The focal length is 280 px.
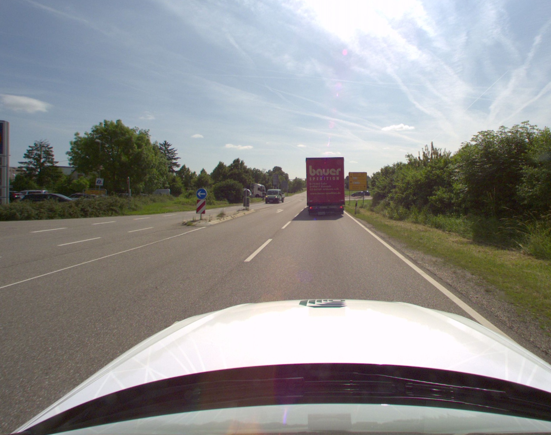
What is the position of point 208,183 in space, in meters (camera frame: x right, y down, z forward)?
(-14.25, -7.65, 65.65)

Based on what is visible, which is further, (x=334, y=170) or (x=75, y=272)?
(x=334, y=170)

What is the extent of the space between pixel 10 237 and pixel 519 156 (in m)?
18.6

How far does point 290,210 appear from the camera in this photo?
84.7 ft

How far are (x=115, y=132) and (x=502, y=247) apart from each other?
99.2 ft

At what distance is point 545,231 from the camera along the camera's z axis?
5.92 m

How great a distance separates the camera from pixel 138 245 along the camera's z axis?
9.38 meters

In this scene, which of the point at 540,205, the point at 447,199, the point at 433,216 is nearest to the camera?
the point at 540,205

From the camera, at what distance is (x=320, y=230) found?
1163 centimetres

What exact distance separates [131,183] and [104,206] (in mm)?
6862

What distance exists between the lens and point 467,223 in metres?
9.17

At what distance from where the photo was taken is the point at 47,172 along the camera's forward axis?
74224mm

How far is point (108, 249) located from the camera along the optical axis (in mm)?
8881

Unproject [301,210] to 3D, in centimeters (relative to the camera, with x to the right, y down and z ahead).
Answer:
(245, -60, 2484)

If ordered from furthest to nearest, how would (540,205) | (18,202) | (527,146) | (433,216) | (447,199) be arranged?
(18,202), (433,216), (447,199), (527,146), (540,205)

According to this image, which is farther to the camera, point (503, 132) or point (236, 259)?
point (503, 132)

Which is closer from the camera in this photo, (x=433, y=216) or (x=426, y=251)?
(x=426, y=251)

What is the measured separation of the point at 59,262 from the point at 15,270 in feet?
2.26

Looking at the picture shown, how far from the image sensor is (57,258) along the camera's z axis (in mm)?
8006

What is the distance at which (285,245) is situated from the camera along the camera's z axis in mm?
8343

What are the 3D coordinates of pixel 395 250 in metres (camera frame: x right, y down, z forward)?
(3.17, 0.86, 7.05)

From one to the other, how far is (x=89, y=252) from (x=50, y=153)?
83.7 meters

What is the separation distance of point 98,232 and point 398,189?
18172mm
